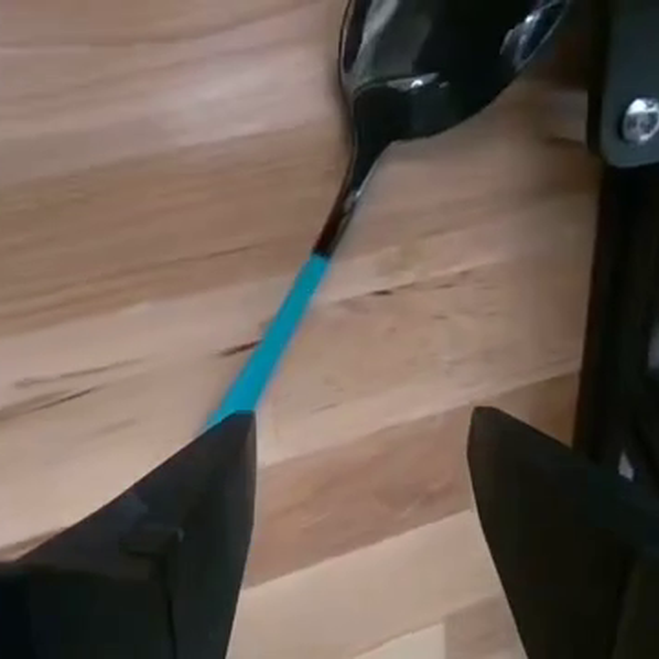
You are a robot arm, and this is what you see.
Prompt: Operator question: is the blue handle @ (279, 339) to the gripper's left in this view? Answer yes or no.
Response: Yes

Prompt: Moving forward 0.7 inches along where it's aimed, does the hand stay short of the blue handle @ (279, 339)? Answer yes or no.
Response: Yes

